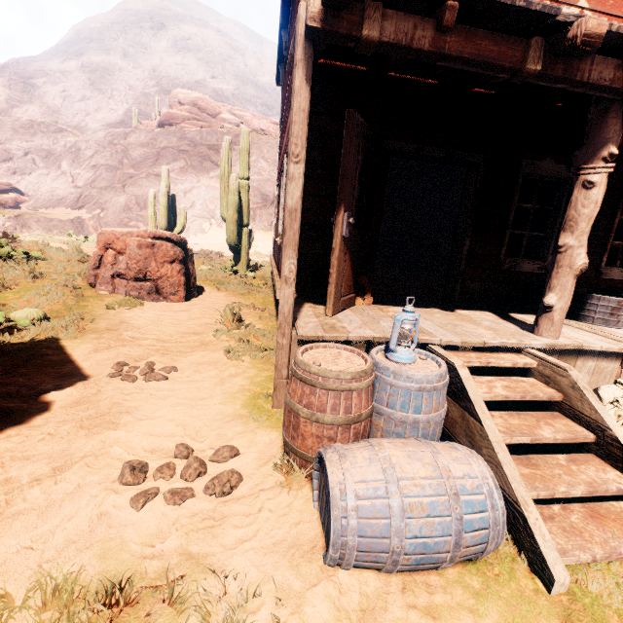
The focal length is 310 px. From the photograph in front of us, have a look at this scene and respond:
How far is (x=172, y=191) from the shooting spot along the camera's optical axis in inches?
1226

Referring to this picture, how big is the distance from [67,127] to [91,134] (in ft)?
92.0

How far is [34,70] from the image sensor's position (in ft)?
210

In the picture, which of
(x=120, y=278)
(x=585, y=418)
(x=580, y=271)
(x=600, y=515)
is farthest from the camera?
(x=120, y=278)

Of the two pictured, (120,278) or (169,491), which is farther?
(120,278)

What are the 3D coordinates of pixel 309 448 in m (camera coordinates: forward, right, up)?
(2.26, -0.02, -0.99)

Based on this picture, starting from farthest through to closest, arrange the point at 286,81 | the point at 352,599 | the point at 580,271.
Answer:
the point at 286,81
the point at 580,271
the point at 352,599

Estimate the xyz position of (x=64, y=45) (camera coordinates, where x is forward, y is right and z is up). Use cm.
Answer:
(7319, -5798, 6255)

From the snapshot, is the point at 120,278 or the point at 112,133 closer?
the point at 120,278

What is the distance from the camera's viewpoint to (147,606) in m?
1.46

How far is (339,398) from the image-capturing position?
7.12 feet

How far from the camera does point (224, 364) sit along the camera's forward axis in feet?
13.9

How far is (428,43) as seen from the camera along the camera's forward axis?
245 centimetres

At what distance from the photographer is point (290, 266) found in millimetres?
2939

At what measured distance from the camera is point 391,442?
1.99 m

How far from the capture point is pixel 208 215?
2912 centimetres

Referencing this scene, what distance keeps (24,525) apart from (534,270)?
6824mm

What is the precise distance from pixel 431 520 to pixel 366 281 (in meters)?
3.11

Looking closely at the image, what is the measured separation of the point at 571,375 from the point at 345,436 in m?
2.31

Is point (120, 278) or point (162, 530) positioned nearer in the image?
point (162, 530)

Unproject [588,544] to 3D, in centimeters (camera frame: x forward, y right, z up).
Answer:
(199, 177, -149)

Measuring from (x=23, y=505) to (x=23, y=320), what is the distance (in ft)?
12.3

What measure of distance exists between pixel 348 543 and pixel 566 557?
4.68 feet
